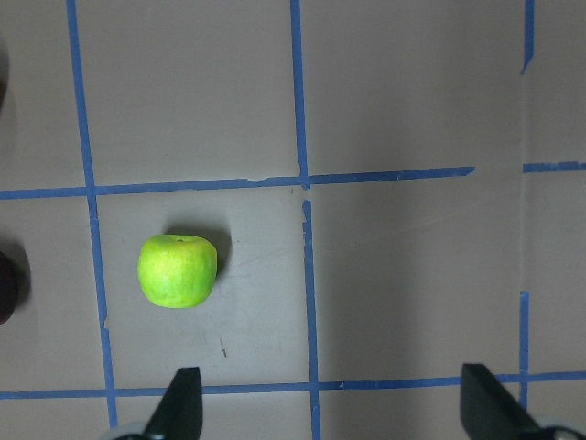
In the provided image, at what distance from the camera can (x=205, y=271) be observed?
0.42 m

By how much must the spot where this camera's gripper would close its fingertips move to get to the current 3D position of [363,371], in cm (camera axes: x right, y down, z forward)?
(6.6, 11.6, 33.0)

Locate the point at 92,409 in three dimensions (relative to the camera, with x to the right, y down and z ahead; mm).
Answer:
(-242, 223, 504)

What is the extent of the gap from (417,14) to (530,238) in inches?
10.66

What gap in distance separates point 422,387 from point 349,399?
86 millimetres

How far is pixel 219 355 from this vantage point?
49.3cm

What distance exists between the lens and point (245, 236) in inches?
18.73

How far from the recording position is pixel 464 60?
44.7 centimetres

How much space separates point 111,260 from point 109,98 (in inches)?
7.08

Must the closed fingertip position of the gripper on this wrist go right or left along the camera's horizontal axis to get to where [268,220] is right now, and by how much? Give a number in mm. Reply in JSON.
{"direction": "left", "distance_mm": 42}

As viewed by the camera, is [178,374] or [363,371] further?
[363,371]

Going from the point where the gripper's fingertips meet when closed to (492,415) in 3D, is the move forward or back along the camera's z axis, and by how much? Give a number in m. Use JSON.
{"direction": "back", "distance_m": 0.040}

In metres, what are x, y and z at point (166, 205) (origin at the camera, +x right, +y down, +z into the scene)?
(-0.144, -0.018, 0.474)

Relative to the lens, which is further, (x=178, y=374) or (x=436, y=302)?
(x=436, y=302)

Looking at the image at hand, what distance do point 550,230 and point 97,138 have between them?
19.99 inches

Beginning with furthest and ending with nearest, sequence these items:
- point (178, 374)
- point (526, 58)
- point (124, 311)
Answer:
point (124, 311) → point (526, 58) → point (178, 374)

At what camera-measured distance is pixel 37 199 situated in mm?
477

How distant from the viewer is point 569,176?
0.46 metres

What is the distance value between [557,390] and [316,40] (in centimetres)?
47.7

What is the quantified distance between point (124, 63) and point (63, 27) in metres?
0.07

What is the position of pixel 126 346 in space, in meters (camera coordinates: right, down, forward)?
(-0.197, 0.146, 0.495)

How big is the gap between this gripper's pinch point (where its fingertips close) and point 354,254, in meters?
0.32

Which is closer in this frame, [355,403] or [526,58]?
[526,58]

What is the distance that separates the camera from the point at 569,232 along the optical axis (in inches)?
18.30

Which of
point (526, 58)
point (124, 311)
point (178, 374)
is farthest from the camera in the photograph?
point (124, 311)

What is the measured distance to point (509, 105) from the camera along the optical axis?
0.45 m

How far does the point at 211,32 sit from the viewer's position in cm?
45.0
